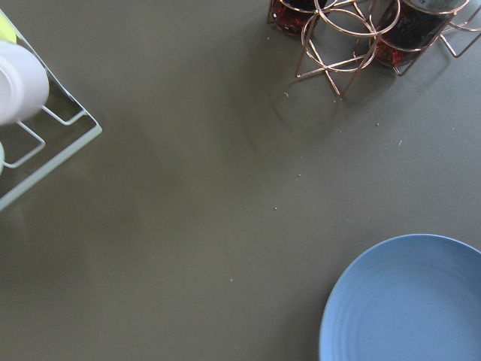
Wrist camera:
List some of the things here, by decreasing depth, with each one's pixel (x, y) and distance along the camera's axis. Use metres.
1. dark red glass: [291, 22], 0.436 m
2. white dish rack: [34, 147], 0.387 m
3. dark red glass: [414, 28], 0.376 m
4. blue plate: [411, 297], 0.367 m
5. white cup: [24, 83], 0.262 m

